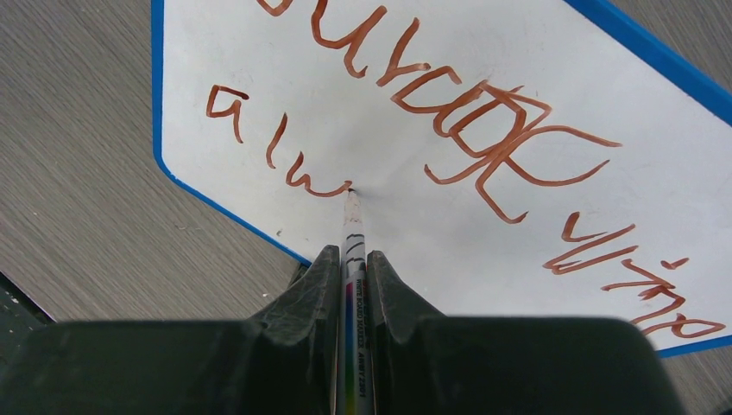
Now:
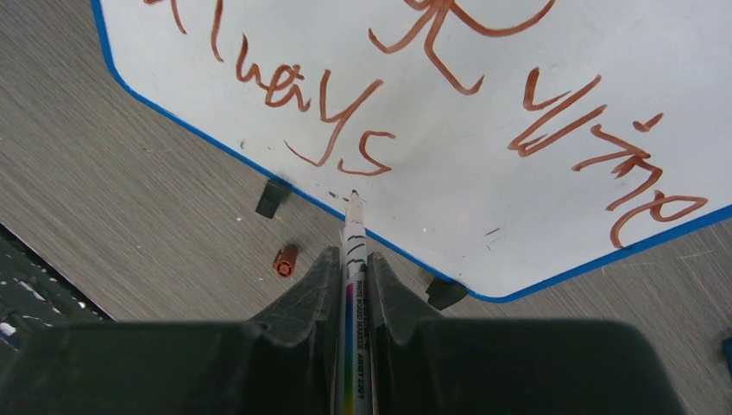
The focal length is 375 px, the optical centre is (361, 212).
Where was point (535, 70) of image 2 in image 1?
[576, 213]
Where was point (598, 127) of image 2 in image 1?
[629, 261]
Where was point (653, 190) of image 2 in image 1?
[676, 313]
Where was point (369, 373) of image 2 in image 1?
on the gripper
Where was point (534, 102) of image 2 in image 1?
[572, 236]
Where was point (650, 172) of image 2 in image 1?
[673, 299]
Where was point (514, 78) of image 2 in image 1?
[556, 217]
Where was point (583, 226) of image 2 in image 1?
hidden
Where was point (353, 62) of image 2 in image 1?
[405, 186]
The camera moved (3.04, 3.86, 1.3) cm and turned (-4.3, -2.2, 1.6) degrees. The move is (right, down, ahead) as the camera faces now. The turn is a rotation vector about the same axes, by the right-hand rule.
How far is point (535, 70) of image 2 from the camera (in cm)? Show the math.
Same point in image 1: (576, 213)
Lens distortion: small
With the camera's turn undone = (576, 213) rotated by (4.3, 2.2, -1.6) degrees = (596, 178)
Parallax in y = 178 - 70 = 108 px
Pixels from centre = 178 - 212 = -34 px
Depth = (focal length * move down - pixels from centre * move ahead) / parallax = (375 * 3.86 - (-34) * 1.3) / 108 = (1447.5 - (-44.2)) / 108 = 1491.7 / 108 = 13.8 cm
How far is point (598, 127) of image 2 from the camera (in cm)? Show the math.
Same point in image 1: (629, 261)
Lens distortion: small
With the camera's turn undone = (629, 261) rotated by (4.3, 2.2, -1.6) degrees = (650, 226)
Parallax in y = 226 - 127 = 99 px
Pixels from centre = 226 - 212 = 14 px
Depth = (focal length * move down - pixels from centre * move ahead) / parallax = (375 * 3.86 - 14 * 1.3) / 99 = (1447.5 - 18.2) / 99 = 1429.3 / 99 = 14.4 cm
